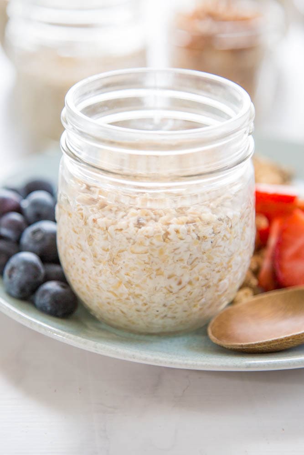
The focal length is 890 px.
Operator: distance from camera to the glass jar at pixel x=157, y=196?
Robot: 13.5 inches.
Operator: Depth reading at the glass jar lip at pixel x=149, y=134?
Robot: 13.0 inches.
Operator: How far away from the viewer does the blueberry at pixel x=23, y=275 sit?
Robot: 15.0 inches.
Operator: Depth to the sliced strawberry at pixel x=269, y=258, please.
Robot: 16.7 inches.
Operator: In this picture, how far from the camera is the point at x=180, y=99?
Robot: 15.6 inches.
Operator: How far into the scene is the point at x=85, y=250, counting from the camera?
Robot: 14.0 inches.
